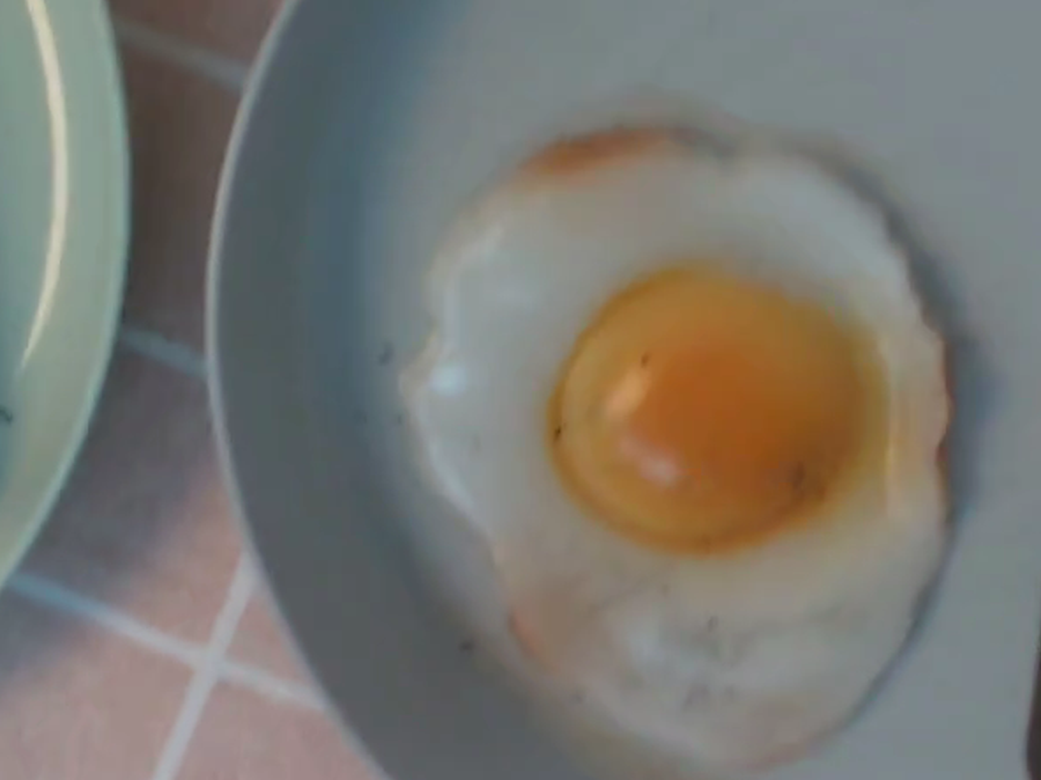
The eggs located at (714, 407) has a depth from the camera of 20.7 cm.
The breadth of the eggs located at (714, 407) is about 6.6 cm.
